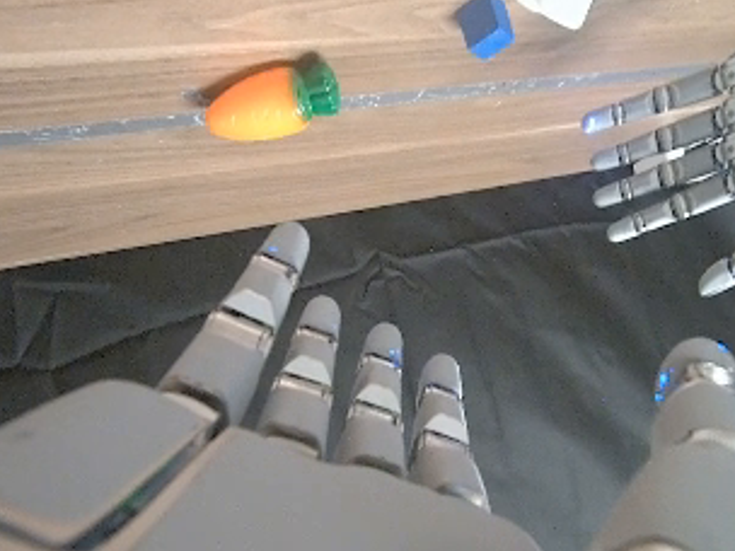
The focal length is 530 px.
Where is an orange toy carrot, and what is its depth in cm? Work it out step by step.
Pixel: (267, 107)
Opposite edges: (209, 125), (337, 82)
Size in pixels = √((337 - 209)² + (125 - 82)²) = 135 px
True size ≈ 9.0 cm
Depth = focal length · true size / size in pixels = 530 · 9.0 / 135 = 35.3 cm
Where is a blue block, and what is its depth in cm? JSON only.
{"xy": [482, 18], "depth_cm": 36.4}
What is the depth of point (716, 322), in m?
0.834
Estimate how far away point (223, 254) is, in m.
0.620
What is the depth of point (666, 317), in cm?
80.2
